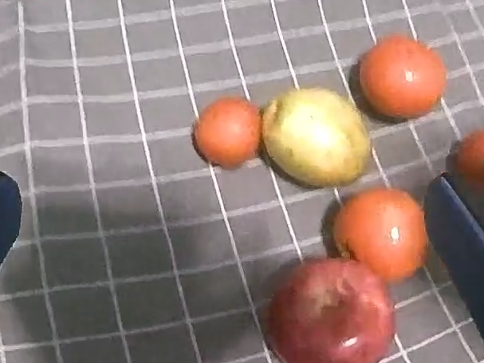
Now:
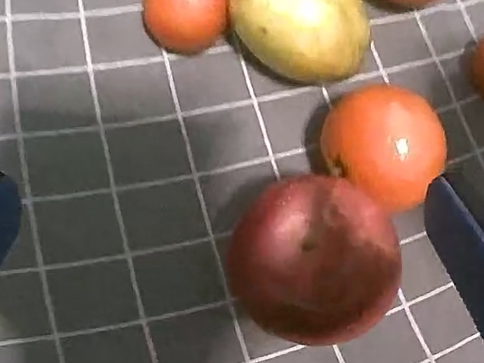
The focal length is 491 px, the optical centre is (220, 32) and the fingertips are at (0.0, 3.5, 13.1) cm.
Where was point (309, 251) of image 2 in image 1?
[326, 309]
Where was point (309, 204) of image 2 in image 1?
[325, 277]
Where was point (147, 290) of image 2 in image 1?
[200, 347]
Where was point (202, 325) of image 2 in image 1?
out of view
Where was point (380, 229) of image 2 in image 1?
[380, 294]
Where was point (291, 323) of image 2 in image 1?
[313, 362]
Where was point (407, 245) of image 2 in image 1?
[401, 308]
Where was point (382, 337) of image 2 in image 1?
out of view
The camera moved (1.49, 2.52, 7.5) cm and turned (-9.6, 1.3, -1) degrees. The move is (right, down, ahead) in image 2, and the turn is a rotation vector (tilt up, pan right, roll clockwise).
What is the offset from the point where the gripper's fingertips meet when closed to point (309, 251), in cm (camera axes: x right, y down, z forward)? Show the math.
Match in image 1: (326, 309)
Lens distortion: too large to triangulate
Estimated depth ≈ 16.9 cm
Right of the camera ≈ 3.4 cm
Down from the camera ≈ 8.2 cm
From the fingertips = (right, down, depth) - fingertips = (3.4, 8.2, 16.9) - (0.0, 3.5, 13.1) = (3.4, 4.7, 3.8) cm
Is that point where the fingertips would close? no
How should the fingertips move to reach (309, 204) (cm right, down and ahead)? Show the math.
Match in image 1: (325, 277)
Lens distortion: too large to triangulate
Estimated depth ≈ 18.0 cm
Right of the camera ≈ 3.5 cm
Down from the camera ≈ 6.7 cm
From the fingertips = (right, down, depth) - fingertips = (3.5, 6.7, 18.0) - (0.0, 3.5, 13.1) = (3.5, 3.2, 4.9) cm
Is that point where the fingertips would close? no
